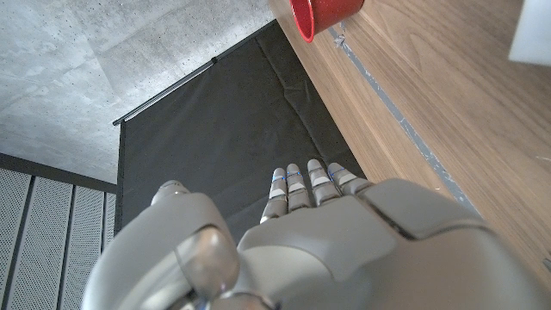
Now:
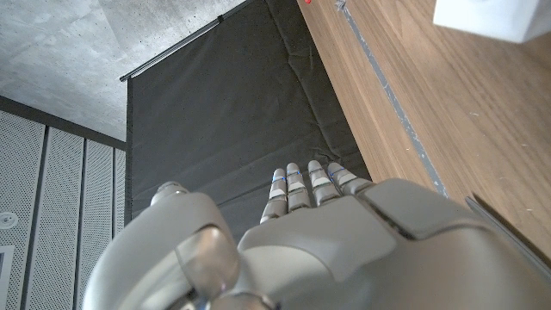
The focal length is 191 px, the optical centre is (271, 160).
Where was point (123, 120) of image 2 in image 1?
[115, 163]
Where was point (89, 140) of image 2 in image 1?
[78, 187]
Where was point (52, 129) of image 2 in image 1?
[38, 178]
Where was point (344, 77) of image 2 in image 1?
[347, 110]
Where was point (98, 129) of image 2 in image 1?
[89, 174]
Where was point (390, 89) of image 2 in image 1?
[408, 123]
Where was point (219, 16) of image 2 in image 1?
[213, 58]
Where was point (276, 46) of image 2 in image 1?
[271, 83]
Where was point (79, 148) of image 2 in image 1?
[67, 196]
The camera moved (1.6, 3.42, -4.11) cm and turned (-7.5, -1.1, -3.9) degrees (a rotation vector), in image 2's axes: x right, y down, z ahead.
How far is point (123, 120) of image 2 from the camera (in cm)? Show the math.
In image 1: (115, 163)
Lens distortion: small
With the camera's turn undone = (115, 163) rotated by (7.5, 1.1, 3.9) degrees = (120, 128)
Parallax in y = 128 - 120 = 8 px, too small to triangulate
Depth ≈ 138.5 cm
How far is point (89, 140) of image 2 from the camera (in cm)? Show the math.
In image 1: (78, 187)
Lens distortion: small
With the camera's turn undone = (78, 187) rotated by (7.5, 1.1, 3.9) degrees = (86, 149)
Parallax in y = 149 - 140 = 9 px, too small to triangulate
Depth ≈ 137.1 cm
